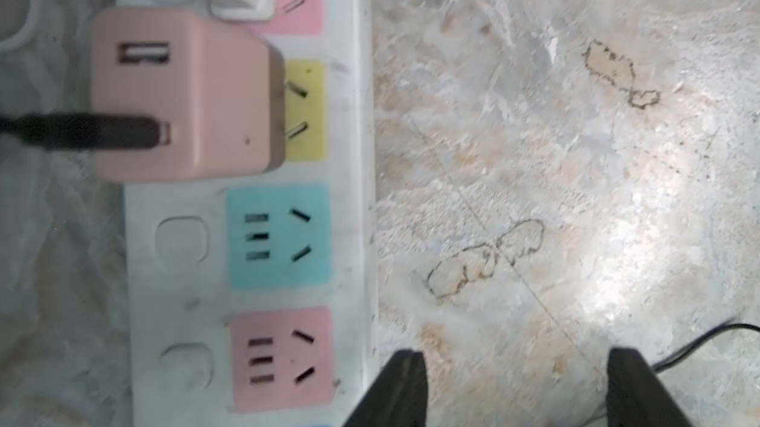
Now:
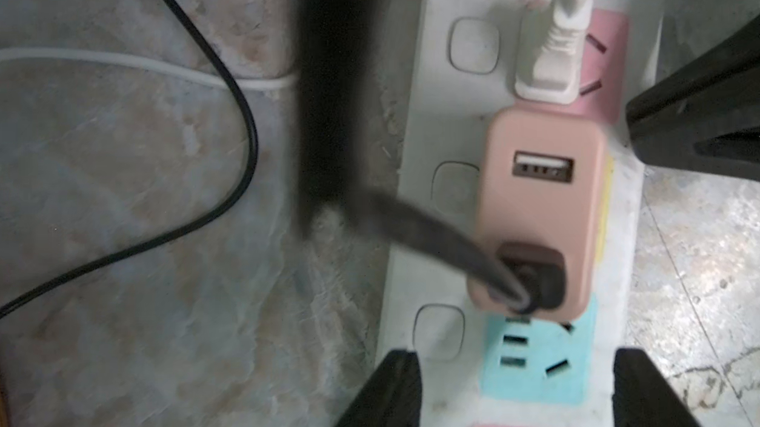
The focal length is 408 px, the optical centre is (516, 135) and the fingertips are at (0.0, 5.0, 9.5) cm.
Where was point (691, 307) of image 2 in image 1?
[459, 195]
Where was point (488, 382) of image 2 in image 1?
[236, 276]
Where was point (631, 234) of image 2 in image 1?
[356, 131]
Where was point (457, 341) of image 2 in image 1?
[202, 246]
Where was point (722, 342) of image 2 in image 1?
[491, 220]
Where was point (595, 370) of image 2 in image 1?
[336, 251]
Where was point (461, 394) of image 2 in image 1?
[212, 290]
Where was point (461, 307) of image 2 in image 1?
[200, 216]
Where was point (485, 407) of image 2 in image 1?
[237, 298]
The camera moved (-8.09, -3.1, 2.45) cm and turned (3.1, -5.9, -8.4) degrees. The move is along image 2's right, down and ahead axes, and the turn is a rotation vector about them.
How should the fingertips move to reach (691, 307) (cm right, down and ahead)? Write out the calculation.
Match in image 1: (459, 195)
Lens distortion: small
With the camera's turn undone = (459, 195) rotated by (-3.1, 5.9, 8.4) degrees = (491, 211)
Shift in x = 491 - 691 = -200 px
Pixels from centre = 491 - 516 = -25 px
Depth = (focal length * move right - pixels from centre * move ahead) / shift = (408 * (-8.09) - (-25) * 2.45) / (-200) = (-3300.72 - (-61.25)) / (-200) = -3239.47 / (-200) = 16.2 cm
Right of the camera: about 6.9 cm
Down from the camera: about 6.4 cm
Offset = (right, down, depth) - fingertips = (6.9, 6.4, 16.2) - (0.0, 5.0, 9.5) = (6.9, 1.4, 6.7) cm
Between the fingers? no
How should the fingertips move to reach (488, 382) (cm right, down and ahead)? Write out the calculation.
Match in image 1: (236, 276)
Lens distortion: small
With the camera's turn undone = (236, 276) rotated by (-3.1, 5.9, 8.4) degrees = (272, 253)
Shift in x = 272 - 488 = -216 px
Pixels from centre = 272 - 516 = -244 px
Depth = (focal length * move right - pixels from centre * move ahead) / shift = (408 * (-8.09) - (-244) * 2.45) / (-216) = (-3300.72 - (-597.8)) / (-216) = -2702.92 / (-216) = 12.5 cm
Right of the camera: about -0.9 cm
Down from the camera: about 7.1 cm
Offset = (right, down, depth) - fingertips = (-0.9, 7.1, 12.5) - (0.0, 5.0, 9.5) = (-0.9, 2.1, 3.0) cm
Between the fingers? no
